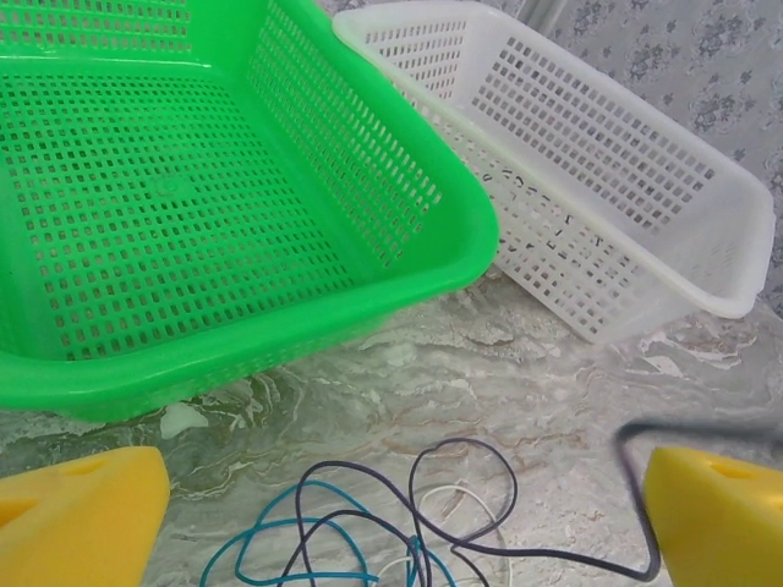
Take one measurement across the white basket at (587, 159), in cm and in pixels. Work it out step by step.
True size ≈ 32.2 cm
Edges: (336, 31), (749, 311)
Apparent size = sqrt((749 - 336)^2 + (311 - 31)^2) = 499 px
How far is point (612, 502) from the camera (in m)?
0.290
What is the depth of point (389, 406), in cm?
28.1
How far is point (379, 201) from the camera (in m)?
0.324
